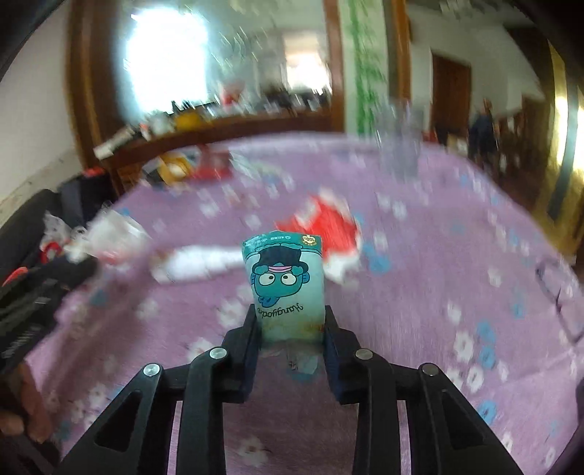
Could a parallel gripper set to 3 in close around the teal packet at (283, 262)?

Yep

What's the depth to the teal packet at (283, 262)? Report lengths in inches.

About 4 in

